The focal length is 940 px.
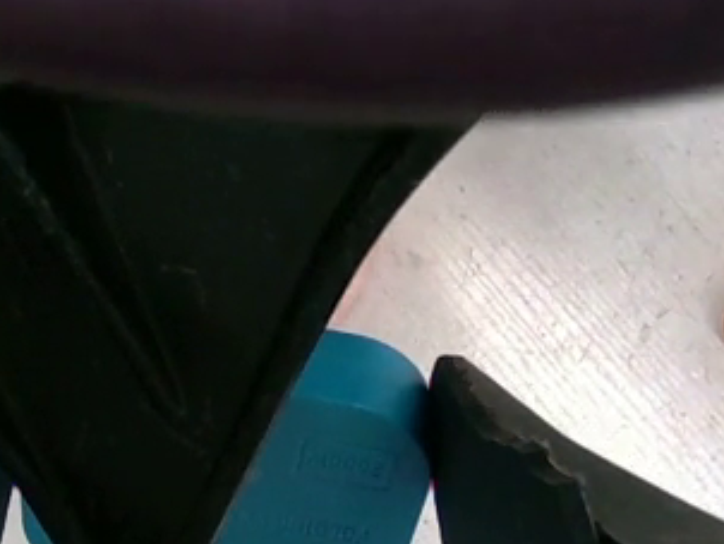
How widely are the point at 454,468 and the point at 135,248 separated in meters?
0.057

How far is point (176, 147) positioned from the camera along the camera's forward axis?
0.308ft

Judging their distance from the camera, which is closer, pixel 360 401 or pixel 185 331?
pixel 185 331

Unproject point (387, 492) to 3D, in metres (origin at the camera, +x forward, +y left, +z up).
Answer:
(0.142, -0.004, -0.033)

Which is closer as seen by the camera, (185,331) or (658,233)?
(185,331)

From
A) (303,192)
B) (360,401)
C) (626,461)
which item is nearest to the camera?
(303,192)

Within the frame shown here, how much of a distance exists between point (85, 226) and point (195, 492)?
37 millimetres

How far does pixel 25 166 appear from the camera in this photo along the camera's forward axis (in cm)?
9.1

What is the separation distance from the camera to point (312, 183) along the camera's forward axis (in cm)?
9.6

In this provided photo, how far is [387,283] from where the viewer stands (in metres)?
0.322

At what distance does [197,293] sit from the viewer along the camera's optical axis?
10.1 cm

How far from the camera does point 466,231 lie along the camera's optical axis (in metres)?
0.323

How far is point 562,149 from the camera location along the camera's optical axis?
32.5 centimetres

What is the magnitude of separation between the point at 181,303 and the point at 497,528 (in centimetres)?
4.3

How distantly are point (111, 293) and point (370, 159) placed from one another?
3.1 cm

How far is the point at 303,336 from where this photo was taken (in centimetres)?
10.3

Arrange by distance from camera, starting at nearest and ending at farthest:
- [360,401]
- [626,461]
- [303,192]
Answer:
[303,192]
[360,401]
[626,461]

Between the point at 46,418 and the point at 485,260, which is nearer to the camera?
the point at 46,418

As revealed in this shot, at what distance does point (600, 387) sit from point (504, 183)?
7.4 cm

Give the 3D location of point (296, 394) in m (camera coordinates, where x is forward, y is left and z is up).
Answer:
(0.133, 0.010, -0.017)

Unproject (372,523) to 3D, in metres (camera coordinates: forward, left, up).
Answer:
(0.146, -0.001, -0.039)

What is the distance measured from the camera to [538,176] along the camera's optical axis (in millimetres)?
324
